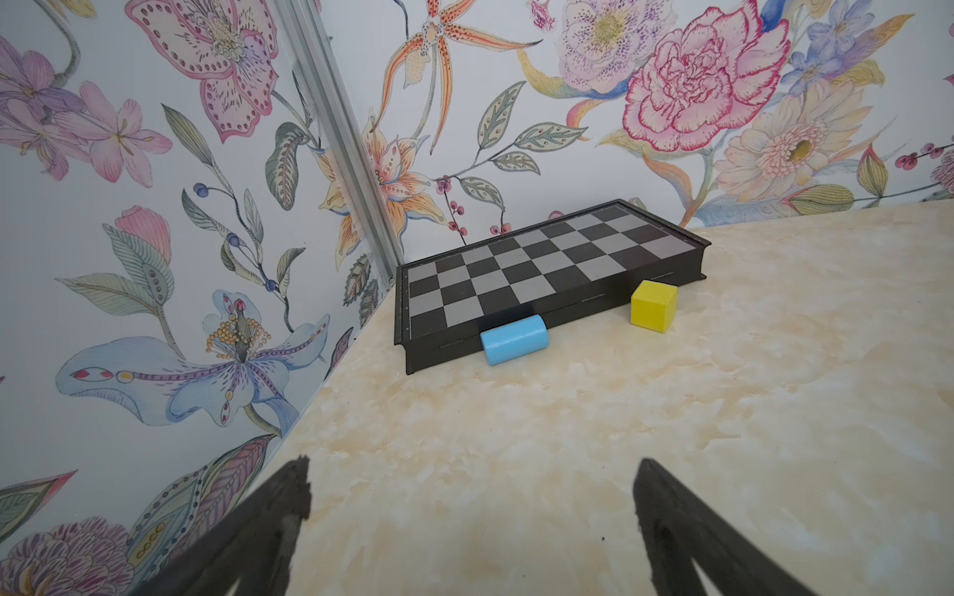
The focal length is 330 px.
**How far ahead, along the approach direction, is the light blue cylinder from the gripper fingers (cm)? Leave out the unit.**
18.2

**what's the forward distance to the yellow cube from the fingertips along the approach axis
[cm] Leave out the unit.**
19.3

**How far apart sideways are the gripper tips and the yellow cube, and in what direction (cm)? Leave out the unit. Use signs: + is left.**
-15.7

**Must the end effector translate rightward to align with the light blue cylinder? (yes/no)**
yes

